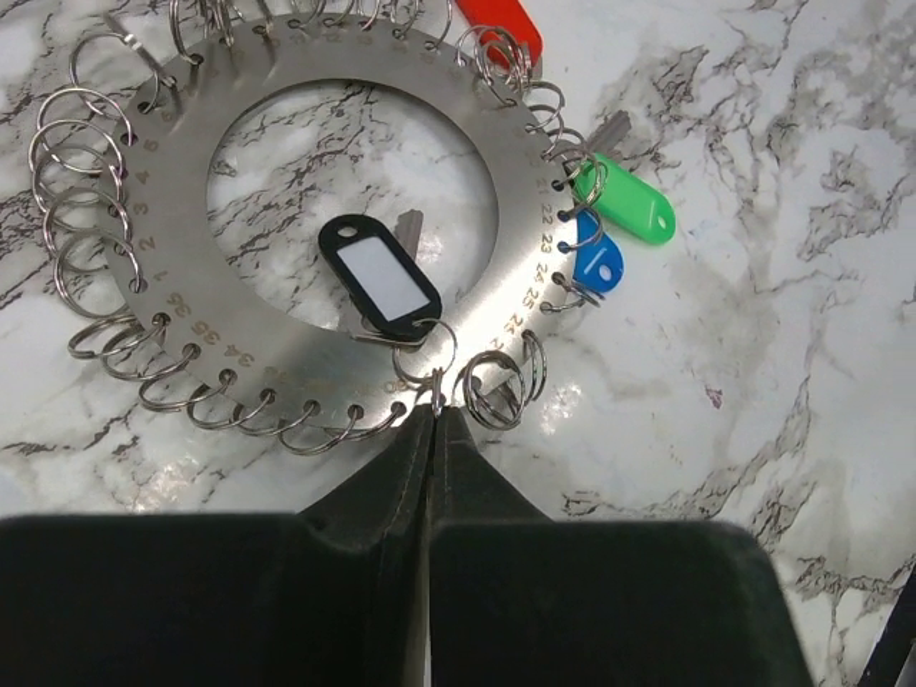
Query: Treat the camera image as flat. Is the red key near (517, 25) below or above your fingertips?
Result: Above
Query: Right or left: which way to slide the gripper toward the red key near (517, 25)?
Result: Right
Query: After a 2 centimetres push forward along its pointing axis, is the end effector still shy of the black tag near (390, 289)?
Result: Yep
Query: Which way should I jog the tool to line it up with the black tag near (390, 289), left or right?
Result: Left
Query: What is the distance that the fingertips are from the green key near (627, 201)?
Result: 11.1 centimetres
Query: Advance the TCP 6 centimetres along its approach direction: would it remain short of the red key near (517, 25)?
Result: Yep
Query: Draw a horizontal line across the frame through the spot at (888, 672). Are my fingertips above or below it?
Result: Above
